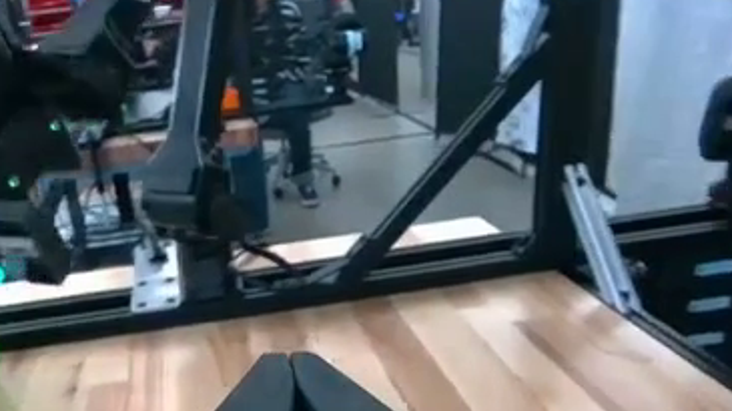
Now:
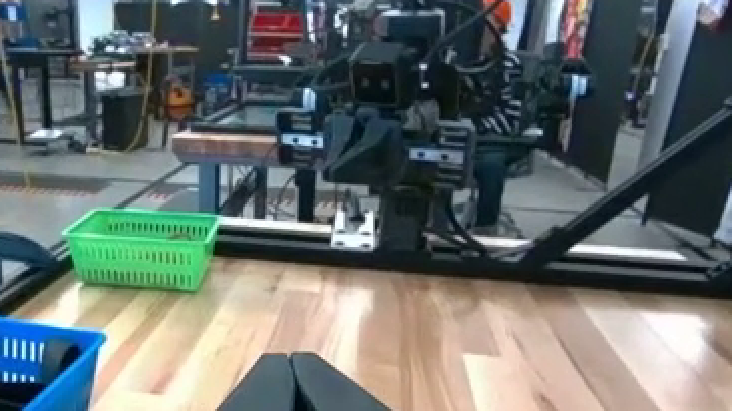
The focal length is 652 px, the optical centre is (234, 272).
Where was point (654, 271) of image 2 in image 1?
[467, 259]
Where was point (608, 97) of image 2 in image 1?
[382, 28]
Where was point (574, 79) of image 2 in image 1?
[349, 35]
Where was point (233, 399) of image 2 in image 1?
on the gripper
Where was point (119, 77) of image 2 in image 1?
out of view
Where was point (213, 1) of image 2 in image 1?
out of view
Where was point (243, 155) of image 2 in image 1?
hidden
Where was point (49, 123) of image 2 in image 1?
out of view
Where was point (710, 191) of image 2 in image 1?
hidden
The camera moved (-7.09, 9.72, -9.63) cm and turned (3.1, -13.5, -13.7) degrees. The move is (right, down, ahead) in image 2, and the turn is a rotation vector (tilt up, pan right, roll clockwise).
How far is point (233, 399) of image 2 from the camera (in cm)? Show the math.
Same point in image 1: it moves with the camera, so can't triangulate
Depth ≈ 8.5 cm
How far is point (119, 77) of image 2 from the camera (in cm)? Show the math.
Same point in image 1: out of view, so can't triangulate
Depth ≈ 540.1 cm
